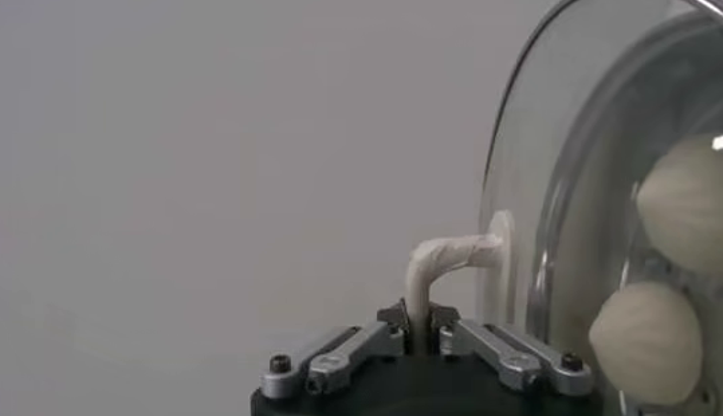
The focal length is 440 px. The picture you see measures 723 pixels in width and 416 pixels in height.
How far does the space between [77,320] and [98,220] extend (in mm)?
121

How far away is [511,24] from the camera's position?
1.756ft

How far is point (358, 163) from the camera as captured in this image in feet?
1.742

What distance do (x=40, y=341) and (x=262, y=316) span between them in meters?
0.271

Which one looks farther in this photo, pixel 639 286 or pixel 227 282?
pixel 227 282

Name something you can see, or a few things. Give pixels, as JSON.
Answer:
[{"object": "cover", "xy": [522, 230]}]

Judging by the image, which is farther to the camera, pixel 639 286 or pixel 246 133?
pixel 246 133

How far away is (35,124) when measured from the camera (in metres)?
0.568

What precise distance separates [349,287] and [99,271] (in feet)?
0.993

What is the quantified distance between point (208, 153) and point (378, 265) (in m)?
0.246

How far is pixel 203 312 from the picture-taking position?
53.3 cm

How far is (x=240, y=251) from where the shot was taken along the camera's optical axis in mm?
530

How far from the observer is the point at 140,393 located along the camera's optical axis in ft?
1.751

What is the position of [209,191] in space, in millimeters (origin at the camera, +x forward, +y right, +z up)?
(538, -180, 20)

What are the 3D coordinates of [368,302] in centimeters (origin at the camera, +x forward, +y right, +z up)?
(51.7, 0.9, -11.0)

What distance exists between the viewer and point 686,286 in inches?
10.22

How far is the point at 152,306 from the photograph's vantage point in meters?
0.539

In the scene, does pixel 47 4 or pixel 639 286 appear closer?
pixel 639 286
